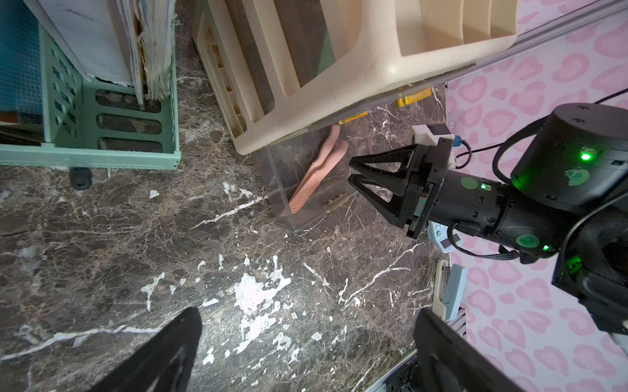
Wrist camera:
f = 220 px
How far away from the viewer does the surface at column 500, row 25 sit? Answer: Maybe 20.2 centimetres.
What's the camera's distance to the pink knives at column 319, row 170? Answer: About 37.1 centimetres.
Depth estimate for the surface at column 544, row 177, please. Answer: About 16.7 centimetres from the camera.
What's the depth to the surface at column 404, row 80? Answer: Close to 12.1 centimetres.
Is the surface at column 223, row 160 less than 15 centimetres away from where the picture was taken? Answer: No
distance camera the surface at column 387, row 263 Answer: I'd say 50.6 centimetres.
